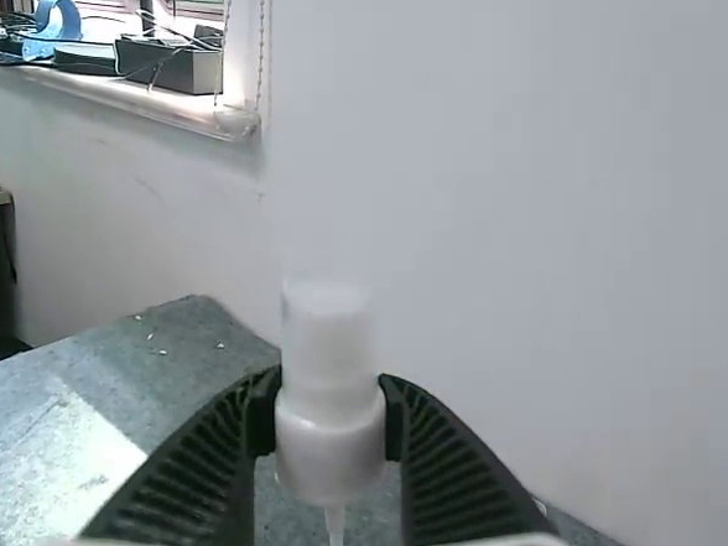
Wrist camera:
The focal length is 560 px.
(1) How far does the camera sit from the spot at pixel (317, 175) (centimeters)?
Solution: ~62.3 cm
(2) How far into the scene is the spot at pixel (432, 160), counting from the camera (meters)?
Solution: ~0.526 m
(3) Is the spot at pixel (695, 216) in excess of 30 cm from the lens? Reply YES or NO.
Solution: YES
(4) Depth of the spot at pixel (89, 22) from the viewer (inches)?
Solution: ~43.6 in
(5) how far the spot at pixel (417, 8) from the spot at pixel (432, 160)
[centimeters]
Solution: ~13.4 cm
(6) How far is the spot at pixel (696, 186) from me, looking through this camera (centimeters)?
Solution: ~39.7 cm
